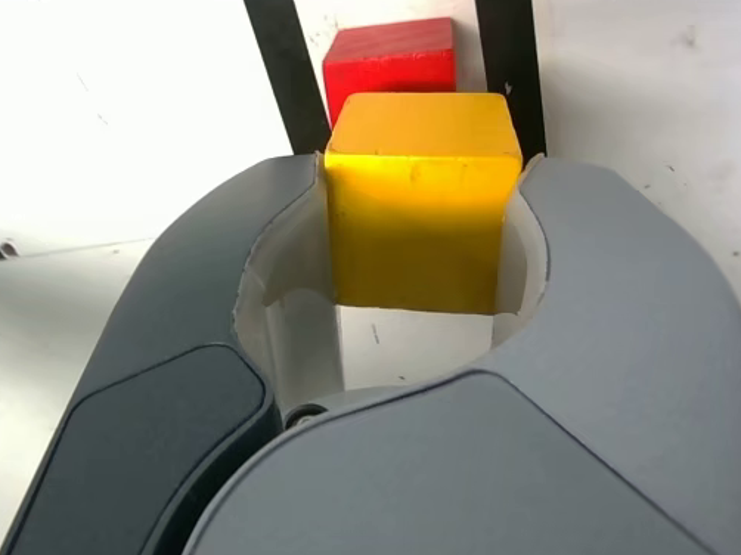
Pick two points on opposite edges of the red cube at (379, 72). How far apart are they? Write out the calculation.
Actual size ≈ 3.9 cm
Endpoints: (324, 79), (454, 63)
Size in the image = √((454 − 324)² + (79 − 63)²) = 131 px
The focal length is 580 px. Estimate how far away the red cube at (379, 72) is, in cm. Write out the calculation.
Distance from the camera = focal length × actual size / size in the image = 580 × 3.9 / 131 = 17.3 cm
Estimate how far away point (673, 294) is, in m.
0.071
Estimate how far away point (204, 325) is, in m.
0.079
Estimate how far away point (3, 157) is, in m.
0.263
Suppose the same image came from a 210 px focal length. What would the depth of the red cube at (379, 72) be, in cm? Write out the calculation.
Distance from the camera = focal length × actual size / size in the image = 210 × 3.9 / 131 = 6.3 cm
